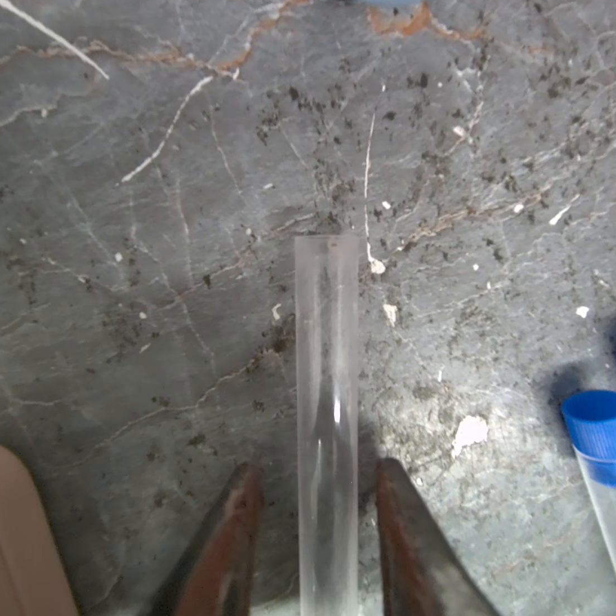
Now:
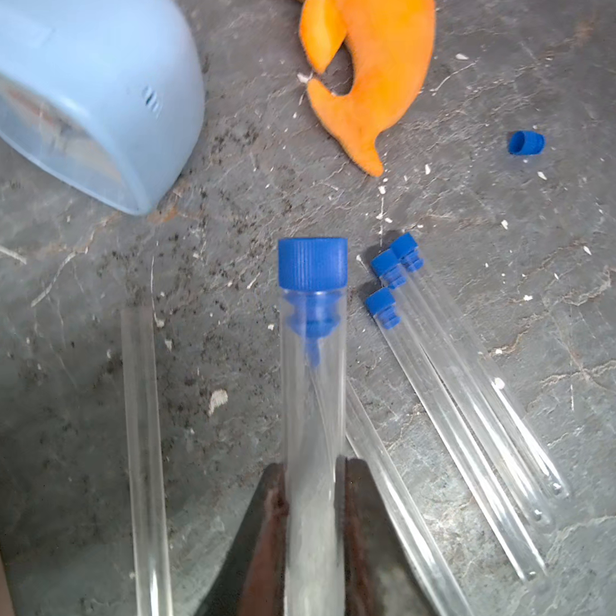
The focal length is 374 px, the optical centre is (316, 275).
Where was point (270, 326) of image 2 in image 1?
[581, 309]
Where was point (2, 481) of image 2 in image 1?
[82, 516]
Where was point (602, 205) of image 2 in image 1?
out of view
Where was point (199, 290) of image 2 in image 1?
[458, 210]
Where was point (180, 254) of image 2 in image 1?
[427, 122]
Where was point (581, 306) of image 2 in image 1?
out of view
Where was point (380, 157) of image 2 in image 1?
out of view
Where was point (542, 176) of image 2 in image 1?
out of view
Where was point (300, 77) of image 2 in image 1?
out of view
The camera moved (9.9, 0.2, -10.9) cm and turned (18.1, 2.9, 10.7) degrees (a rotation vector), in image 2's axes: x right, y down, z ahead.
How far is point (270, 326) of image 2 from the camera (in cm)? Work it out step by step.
Match in image 1: (581, 309)
Lens distortion: small
Without the rotation = (581, 309) rotated by (-18.1, -2.9, -10.7) degrees = (581, 380)
Parallax in x = 581 - 270 = 311 px
Pixels from centre = 581 - 316 = 265 px
Depth = (focal length · move right - pixels from centre · move ahead) / parallax = (374 · 9.9 - 265 · (-10.9)) / 311 = (3702.6 - (-2888.5)) / 311 = 6591.1 / 311 = 21.2 cm
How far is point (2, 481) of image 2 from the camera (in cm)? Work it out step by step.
Match in image 1: (82, 516)
Lens distortion: small, but non-square pixels can throw off triangulation
Depth by eye ≈ 17.6 cm
